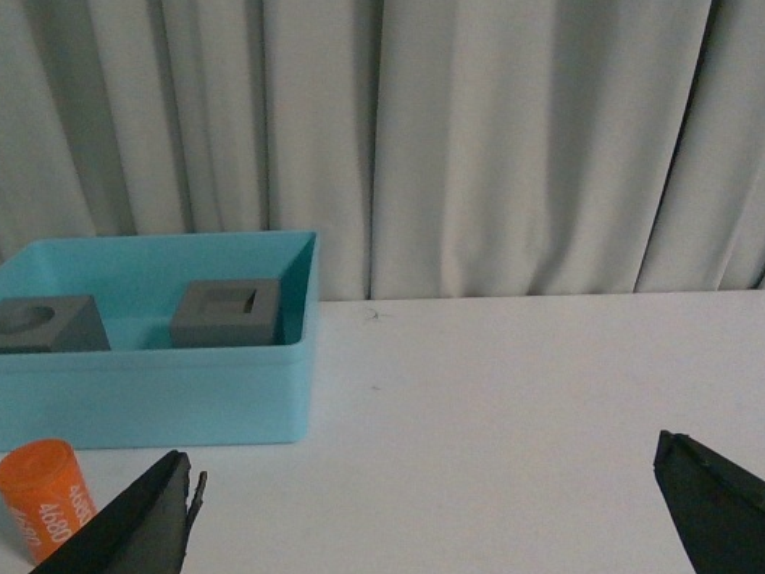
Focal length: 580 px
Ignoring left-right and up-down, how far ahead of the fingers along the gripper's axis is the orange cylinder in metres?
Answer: 0.178 m
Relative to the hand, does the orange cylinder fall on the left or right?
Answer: left
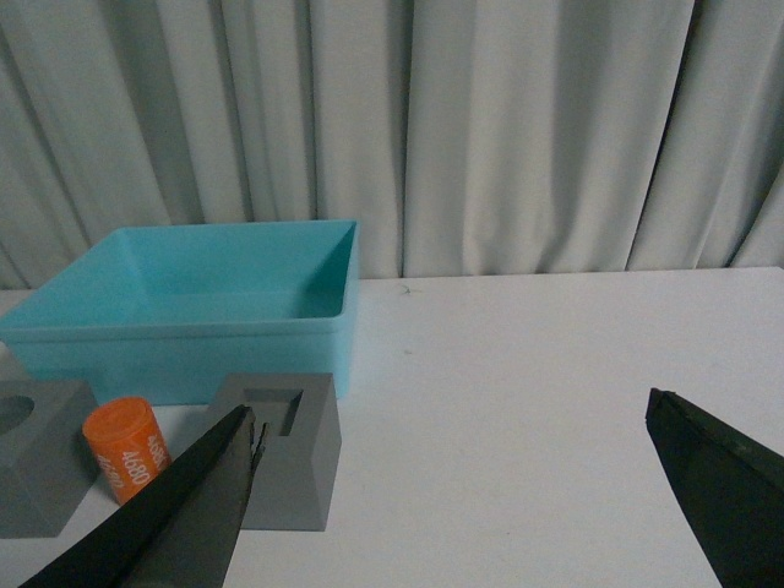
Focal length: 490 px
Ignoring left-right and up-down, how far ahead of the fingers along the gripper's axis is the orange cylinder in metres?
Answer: 0.177 m
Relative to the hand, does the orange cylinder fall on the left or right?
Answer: left
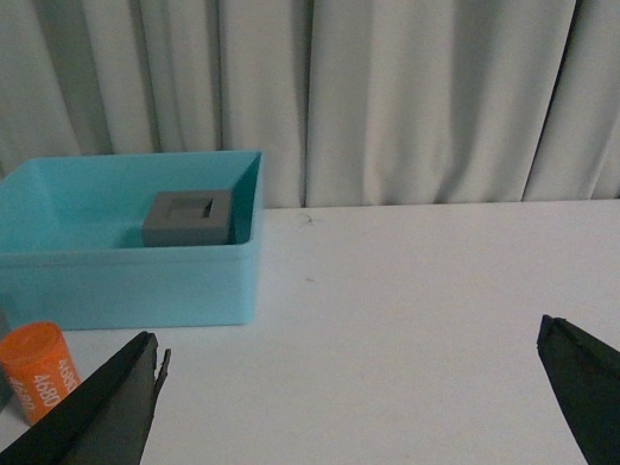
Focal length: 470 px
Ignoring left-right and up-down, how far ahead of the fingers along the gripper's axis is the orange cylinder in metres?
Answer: 0.179 m
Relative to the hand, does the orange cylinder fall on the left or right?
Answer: left
